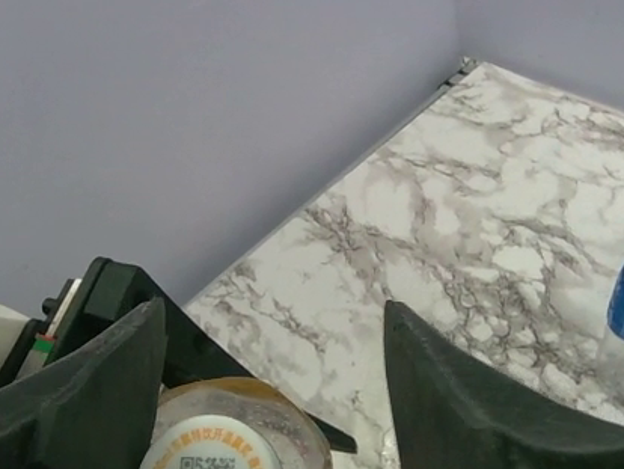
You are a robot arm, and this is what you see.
The surface at (285, 239) — depth?
a. 1649 millimeters b. 782 millimeters
Answer: b. 782 millimeters
How far back from the lens is the surface at (14, 187)?
a. 290 millimeters b. 572 millimeters c. 1129 millimeters d. 147 millimeters
Answer: b. 572 millimeters
Who is nearer to the camera, the surface at (166, 226) or the surface at (578, 306)?
a. the surface at (578, 306) b. the surface at (166, 226)
Answer: a. the surface at (578, 306)
